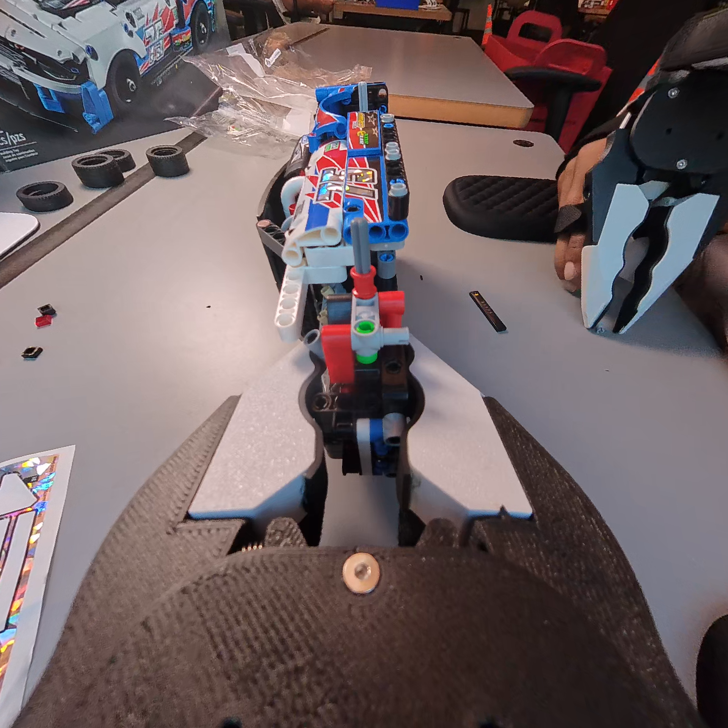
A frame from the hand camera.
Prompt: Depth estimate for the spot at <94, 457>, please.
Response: About 0.168 m from the camera.

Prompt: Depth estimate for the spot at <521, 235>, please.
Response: About 0.331 m from the camera.

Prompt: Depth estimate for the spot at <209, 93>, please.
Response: About 0.513 m from the camera.

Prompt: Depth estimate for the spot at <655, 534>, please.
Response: About 0.158 m from the camera.

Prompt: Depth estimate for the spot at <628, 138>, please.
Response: About 0.206 m from the camera.

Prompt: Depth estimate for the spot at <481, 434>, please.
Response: About 0.081 m from the camera.

